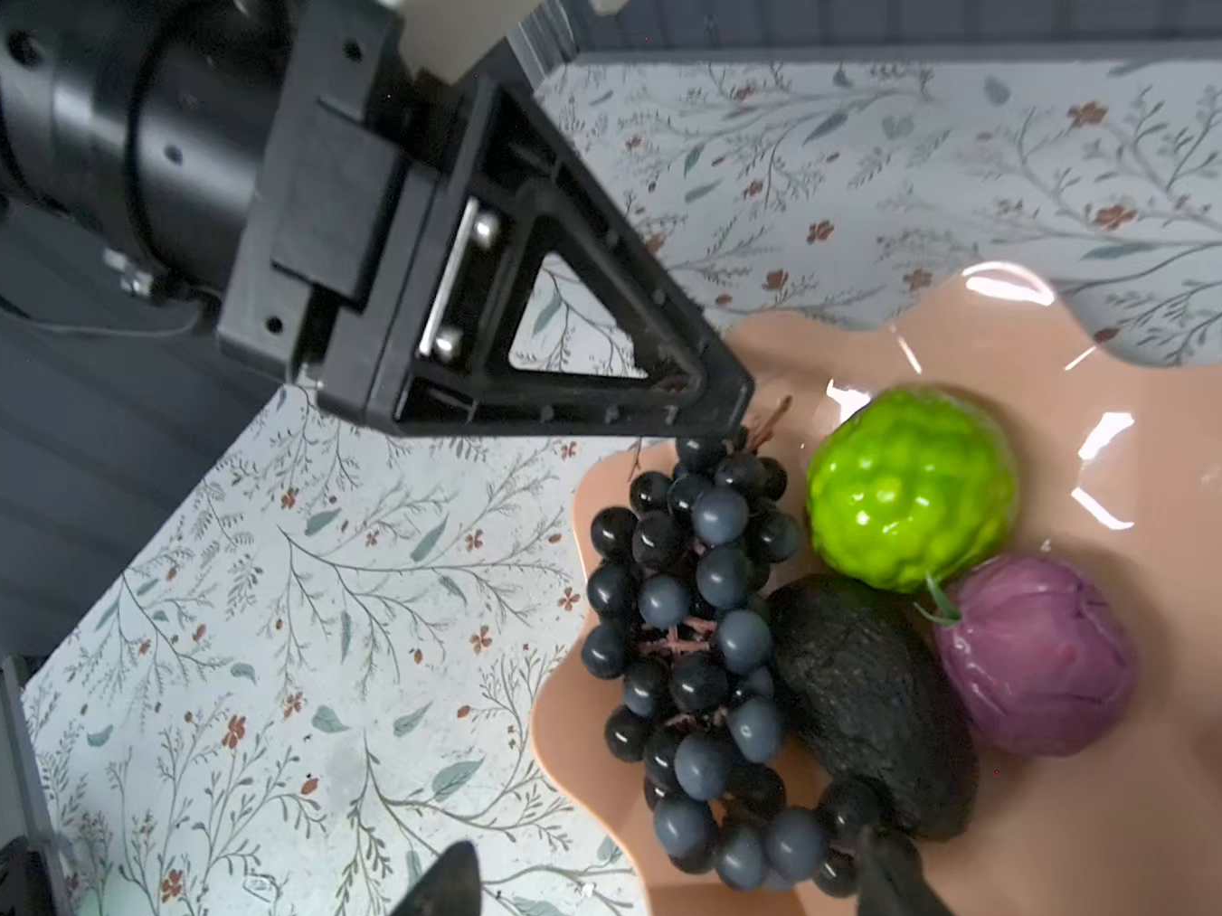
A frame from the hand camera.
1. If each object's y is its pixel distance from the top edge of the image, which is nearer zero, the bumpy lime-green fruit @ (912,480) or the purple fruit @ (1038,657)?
the bumpy lime-green fruit
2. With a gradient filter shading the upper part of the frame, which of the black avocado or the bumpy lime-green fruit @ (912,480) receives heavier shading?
the bumpy lime-green fruit
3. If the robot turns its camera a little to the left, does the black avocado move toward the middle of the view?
no
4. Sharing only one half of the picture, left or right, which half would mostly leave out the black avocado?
left
